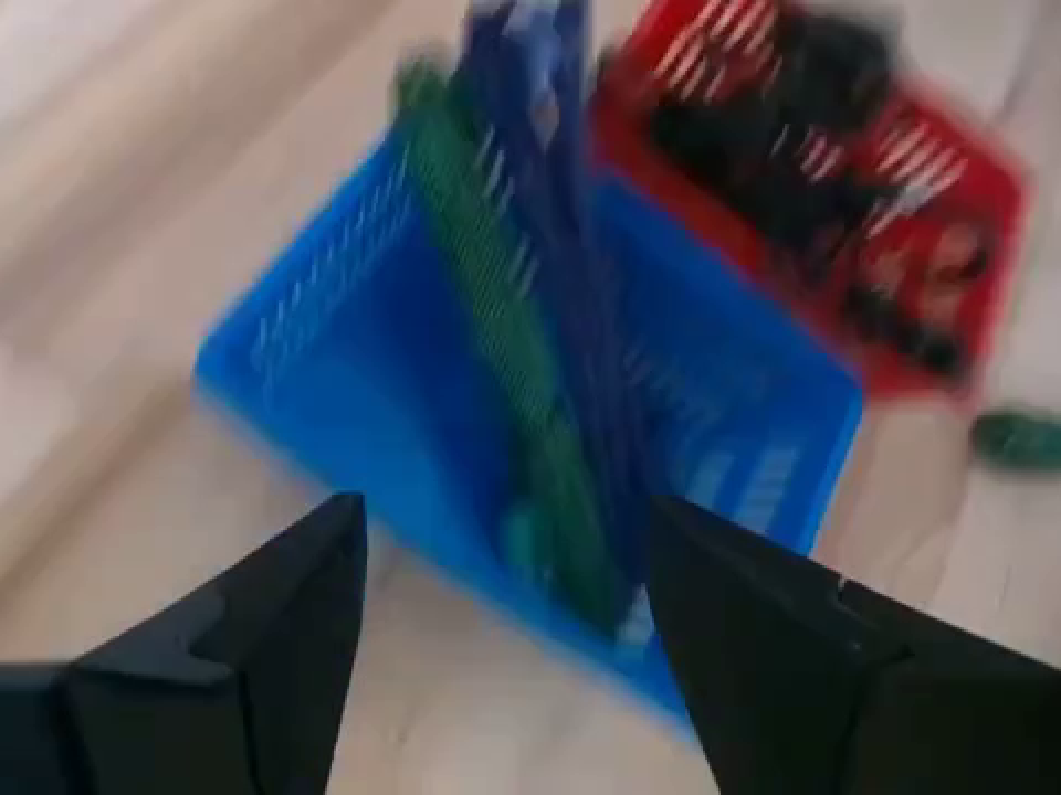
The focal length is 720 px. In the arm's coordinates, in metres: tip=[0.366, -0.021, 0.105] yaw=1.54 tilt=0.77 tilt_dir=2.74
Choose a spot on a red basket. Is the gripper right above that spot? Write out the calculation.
Red basket: at (920, 146)
Spot straight below the gripper: (354, 597)
Offset right in the image ≈ 0.190 m
Offset up in the image ≈ 0.159 m
Image right, in the arm's axes = (cos(yaw), sin(yaw)) = (cos(1.54), sin(1.54)) = (0.031, 1.000)
Image up, in the arm's axes = (-sin(yaw), cos(yaw)) = (-1.000, 0.031)
Move = offset right · image right + offset up · image up = 0.190 · (0.031, 1.000) + 0.159 · (-1.000, 0.031) = (-0.153, 0.195) m
New position = tip + move = (0.366, -0.021) + (-0.153, 0.195) = (0.213, 0.174) m
Length of the move = √((-0.153)² + 0.195²) = 0.248 m
Lined up (within 0.02 m)? 0.248 ≥ 0.02, so no
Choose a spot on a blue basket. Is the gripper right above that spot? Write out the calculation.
Blue basket: at (337, 361)
Spot straight below the gripper: (354, 597)
Offset right in the image ≈ -0.010 m
Offset up in the image ≈ 0.070 m
Image right, in the arm's axes = (cos(yaw), sin(yaw)) = (cos(1.54), sin(1.54)) = (0.031, 1.000)
Image up, in the arm's axes = (-sin(yaw), cos(yaw)) = (-1.000, 0.031)
Move = offset right · image right + offset up · image up = -0.010 · (0.031, 1.000) + 0.070 · (-1.000, 0.031) = (-0.070, -0.008) m
New position = tip + move = (0.366, -0.021) + (-0.070, -0.008) = (0.296, -0.029) m
Length of the move = √((-0.070)² + (-0.008)²) = 0.070 m
Lined up (within 0.02 m)? 0.070 ≥ 0.02, so no
